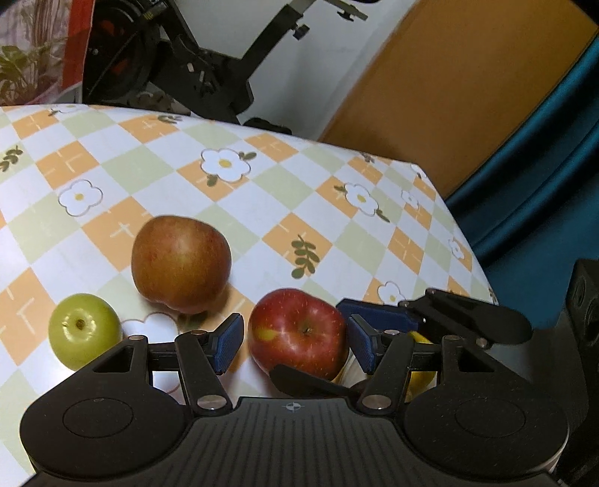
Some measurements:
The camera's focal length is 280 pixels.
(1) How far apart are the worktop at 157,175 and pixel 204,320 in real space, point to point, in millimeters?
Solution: 143 mm
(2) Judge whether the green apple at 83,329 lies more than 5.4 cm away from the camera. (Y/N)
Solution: Y
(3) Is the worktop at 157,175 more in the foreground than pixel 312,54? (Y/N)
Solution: Y
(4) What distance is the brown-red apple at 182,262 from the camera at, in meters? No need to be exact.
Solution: 0.14 m
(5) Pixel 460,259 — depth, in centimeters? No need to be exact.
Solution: 40 cm
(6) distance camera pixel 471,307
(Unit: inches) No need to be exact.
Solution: 6 in
